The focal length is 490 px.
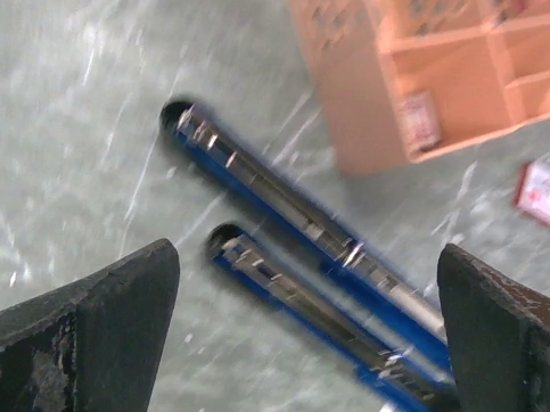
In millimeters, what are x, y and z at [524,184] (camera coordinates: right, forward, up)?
(205, 383, 17)

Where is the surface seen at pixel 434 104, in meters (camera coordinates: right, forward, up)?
(0.116, 0.345, 0.074)

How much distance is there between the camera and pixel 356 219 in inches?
13.42

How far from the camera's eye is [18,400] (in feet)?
0.253

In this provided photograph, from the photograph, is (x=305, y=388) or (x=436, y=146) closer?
(x=305, y=388)

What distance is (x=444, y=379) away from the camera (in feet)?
1.165

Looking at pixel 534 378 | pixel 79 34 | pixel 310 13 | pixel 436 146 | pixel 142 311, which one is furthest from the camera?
pixel 436 146

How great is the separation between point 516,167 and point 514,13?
4.87 inches

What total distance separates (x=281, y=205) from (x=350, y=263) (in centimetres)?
5.8

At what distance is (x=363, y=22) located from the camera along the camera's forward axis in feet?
0.862

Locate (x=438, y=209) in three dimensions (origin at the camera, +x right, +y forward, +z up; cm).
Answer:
(12.6, 36.4, -0.3)

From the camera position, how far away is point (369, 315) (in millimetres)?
339

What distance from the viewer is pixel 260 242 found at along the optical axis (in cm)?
31.5

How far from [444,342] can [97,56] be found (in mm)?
287

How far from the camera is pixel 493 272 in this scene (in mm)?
112

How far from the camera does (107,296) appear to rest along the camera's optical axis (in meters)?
0.105

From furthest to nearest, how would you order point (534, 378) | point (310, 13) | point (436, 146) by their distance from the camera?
1. point (436, 146)
2. point (310, 13)
3. point (534, 378)

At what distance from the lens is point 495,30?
28.1cm

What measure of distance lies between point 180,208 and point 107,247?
4.6 cm

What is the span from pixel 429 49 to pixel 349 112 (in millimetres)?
62

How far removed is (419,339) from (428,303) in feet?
0.107

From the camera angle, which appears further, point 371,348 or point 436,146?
point 436,146

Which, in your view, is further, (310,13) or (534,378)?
(310,13)
